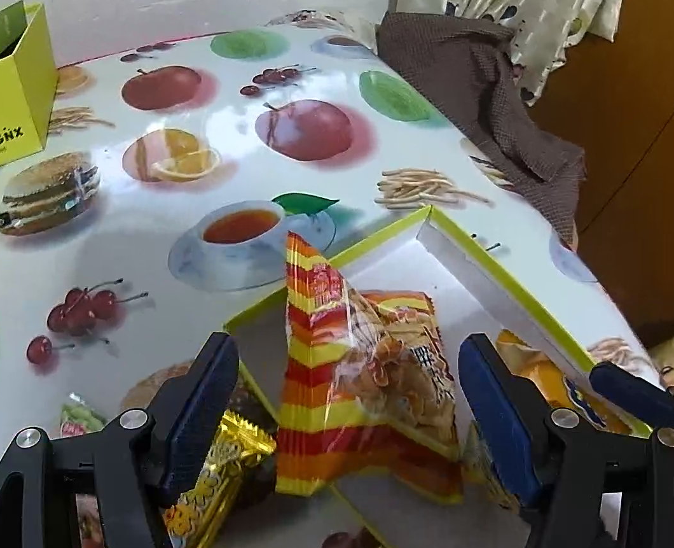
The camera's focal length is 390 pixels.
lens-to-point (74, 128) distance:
10.8 in.
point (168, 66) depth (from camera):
13.6 in.
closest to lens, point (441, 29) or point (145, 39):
Point (145, 39).
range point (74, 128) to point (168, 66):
5.0 in.
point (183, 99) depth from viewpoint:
12.4 in.
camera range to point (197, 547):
5.2 in.
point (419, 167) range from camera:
12.1 in.
